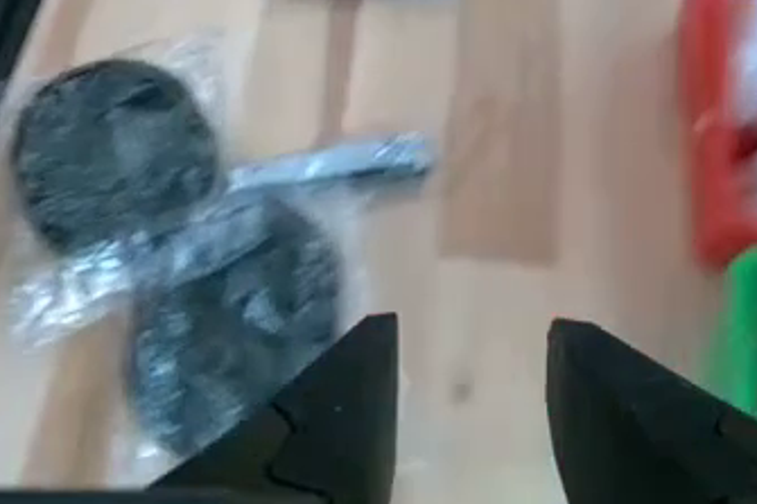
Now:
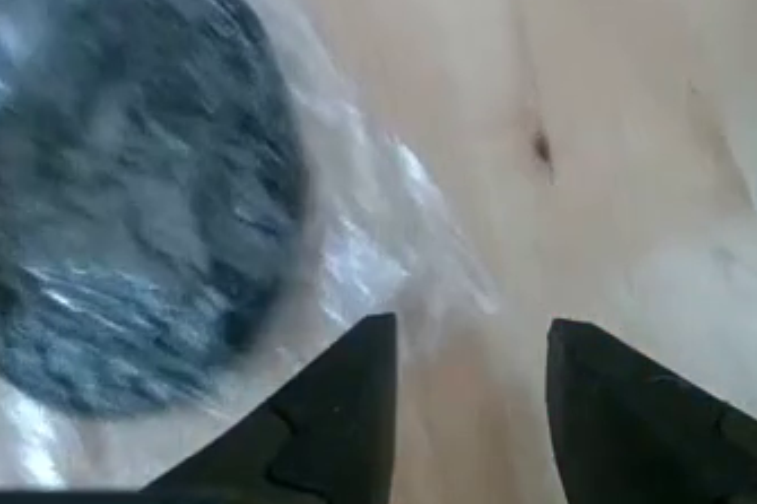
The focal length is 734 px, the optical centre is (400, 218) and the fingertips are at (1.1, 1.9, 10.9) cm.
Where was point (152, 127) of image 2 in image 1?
[261, 308]
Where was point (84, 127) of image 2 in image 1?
[224, 297]
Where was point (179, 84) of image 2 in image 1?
[286, 292]
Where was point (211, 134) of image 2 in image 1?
[295, 327]
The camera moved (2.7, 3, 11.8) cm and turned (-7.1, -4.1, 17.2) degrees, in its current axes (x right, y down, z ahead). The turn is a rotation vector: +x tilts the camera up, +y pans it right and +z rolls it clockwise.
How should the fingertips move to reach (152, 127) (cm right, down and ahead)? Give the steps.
Match in image 1: (261, 308)
Lens distortion: small
With the camera's turn undone = (261, 308) rotated by (7.1, 4.1, -17.2) degrees = (334, 246)
Parallax in x = 334 - 152 = 182 px
Pixels from centre = 334 - 400 = -66 px
Depth = (focal length × move right - pixels from centre × move ahead) / parallax = (734 × 2.7 - (-66) × 11.8) / 182 = (1981.8 - (-778.8)) / 182 = 2760.6 / 182 = 15.2 cm
Right of the camera = (x - centre x) × depth / focal length = (152 - 400) × 15.2 / 734 = -5.1 cm
Down from the camera = (y - centre y) × depth / focal length = (127 - 218) × 15.2 / 734 = -1.9 cm
Offset = (right, down, depth) - fingertips = (-5.1, -1.9, 15.2) - (1.1, 1.9, 10.9) = (-6.2, -3.8, 4.3) cm
Between the fingers? no
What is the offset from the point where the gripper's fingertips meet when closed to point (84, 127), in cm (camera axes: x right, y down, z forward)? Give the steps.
Match in image 1: (224, 297)
Lens distortion: small
With the camera's turn undone = (224, 297) rotated by (7.1, 4.1, -17.2) degrees = (296, 246)
Parallax in x = 296 - 84 = 212 px
Pixels from centre = 296 - 400 = -104 px
Depth = (focal length × move right - pixels from centre × move ahead) / parallax = (734 × 2.7 - (-104) × 11.8) / 212 = (1981.8 - (-1227.2)) / 212 = 3209 / 212 = 15.1 cm
Right of the camera = (x - centre x) × depth / focal length = (84 - 400) × 15.1 / 734 = -6.5 cm
Down from the camera = (y - centre y) × depth / focal length = (127 - 218) × 15.1 / 734 = -1.9 cm
Offset = (right, down, depth) - fingertips = (-6.5, -1.9, 15.1) - (1.1, 1.9, 10.9) = (-7.6, -3.8, 4.2) cm
Between the fingers? no
